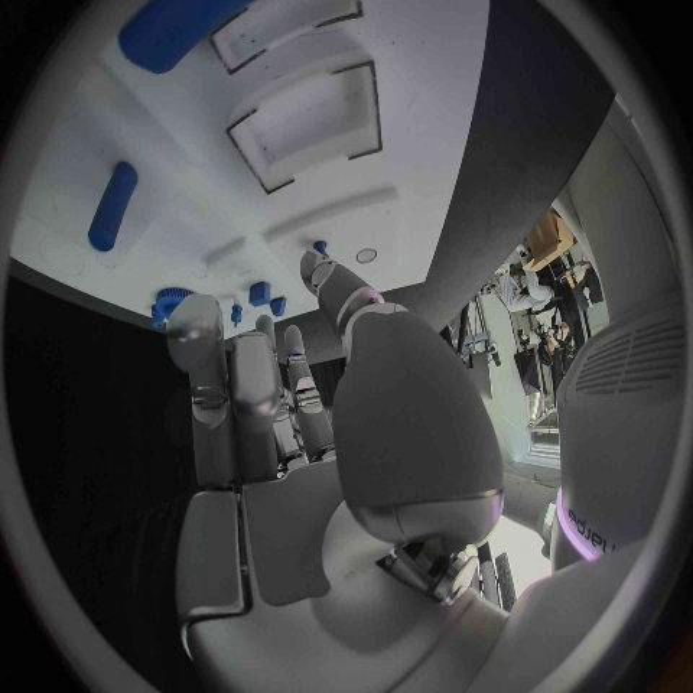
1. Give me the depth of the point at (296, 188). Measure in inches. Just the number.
4.4
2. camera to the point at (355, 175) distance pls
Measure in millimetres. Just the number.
111
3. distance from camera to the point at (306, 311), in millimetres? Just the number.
295
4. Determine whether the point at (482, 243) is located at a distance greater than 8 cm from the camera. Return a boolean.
true
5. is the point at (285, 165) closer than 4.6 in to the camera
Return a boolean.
true
